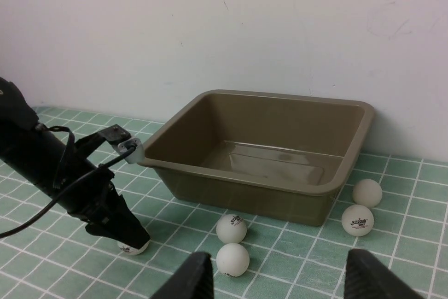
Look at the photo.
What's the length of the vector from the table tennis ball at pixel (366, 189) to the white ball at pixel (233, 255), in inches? 8 inches
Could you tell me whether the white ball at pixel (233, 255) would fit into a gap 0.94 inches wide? nope
